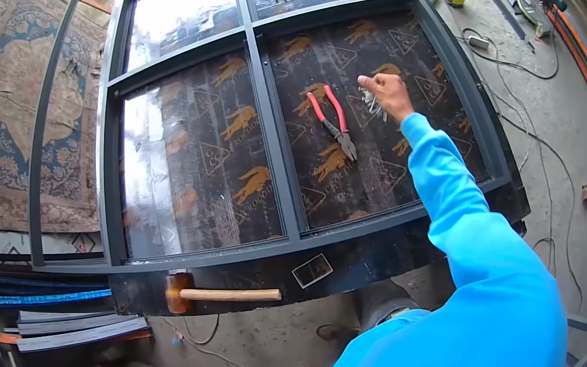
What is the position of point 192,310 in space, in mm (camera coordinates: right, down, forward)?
(-252, 339, 619)

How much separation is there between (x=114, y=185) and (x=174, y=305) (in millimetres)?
394

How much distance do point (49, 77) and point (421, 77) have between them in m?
1.554

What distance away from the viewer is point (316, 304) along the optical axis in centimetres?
140.1

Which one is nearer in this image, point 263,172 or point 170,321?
point 263,172

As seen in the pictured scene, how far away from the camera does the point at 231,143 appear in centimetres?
66.7

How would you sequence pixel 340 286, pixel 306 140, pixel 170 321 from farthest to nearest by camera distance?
pixel 170 321
pixel 306 140
pixel 340 286

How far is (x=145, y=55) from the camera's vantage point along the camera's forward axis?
1790mm

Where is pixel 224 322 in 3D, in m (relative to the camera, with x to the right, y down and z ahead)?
(-0.363, 0.784, 1.333)

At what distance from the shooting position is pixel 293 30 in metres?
0.689

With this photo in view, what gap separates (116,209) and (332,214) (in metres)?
0.600

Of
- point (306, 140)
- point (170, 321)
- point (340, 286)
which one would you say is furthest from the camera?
point (170, 321)

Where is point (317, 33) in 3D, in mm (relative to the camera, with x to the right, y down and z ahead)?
(75, -425, 688)

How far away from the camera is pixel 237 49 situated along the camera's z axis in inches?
28.22

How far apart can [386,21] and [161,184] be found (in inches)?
31.17

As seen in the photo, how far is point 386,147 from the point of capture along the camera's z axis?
60.6 centimetres

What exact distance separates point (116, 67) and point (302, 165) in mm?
759

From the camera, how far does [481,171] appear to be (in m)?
0.550

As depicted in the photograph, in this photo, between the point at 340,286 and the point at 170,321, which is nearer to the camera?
the point at 340,286

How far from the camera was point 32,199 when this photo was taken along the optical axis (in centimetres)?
71.9

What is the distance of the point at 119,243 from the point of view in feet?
2.123

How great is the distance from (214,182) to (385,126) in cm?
44.2
